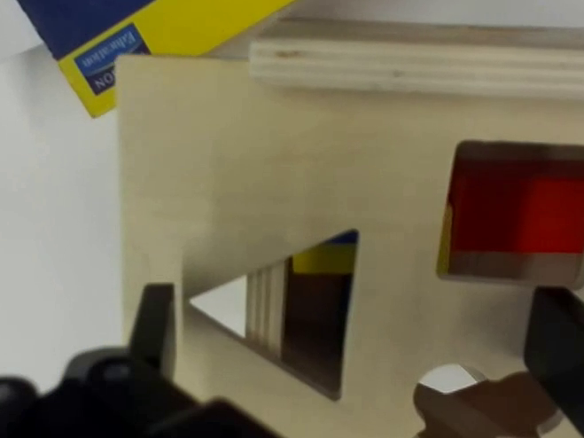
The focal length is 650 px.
### Please tell me whether the box wall at [477, 60] or the spot at [180, 328] is farther from the camera. Return JSON.
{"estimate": "spot at [180, 328]"}

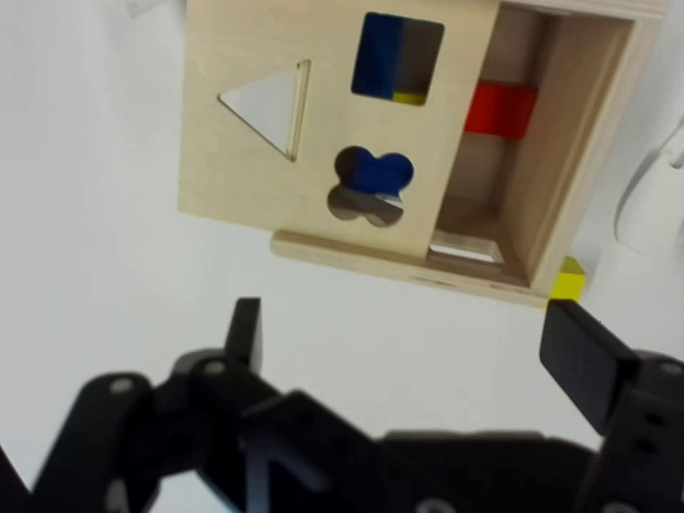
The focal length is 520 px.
### Please tell me whether the spot at [40, 352] or the spot at [296, 466] is farther from the camera. Return JSON.
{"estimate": "spot at [40, 352]"}

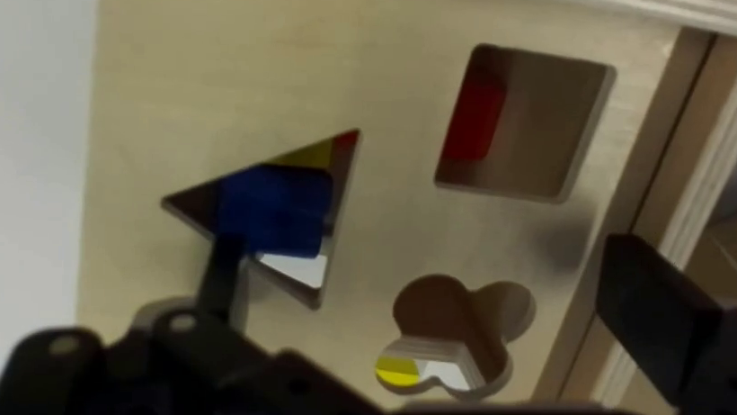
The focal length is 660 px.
### Please tell me whether the spot at [712, 338] or the pale-wood square lid at [395, 164] is farther from the camera. Return JSON.
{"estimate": "pale-wood square lid at [395, 164]"}

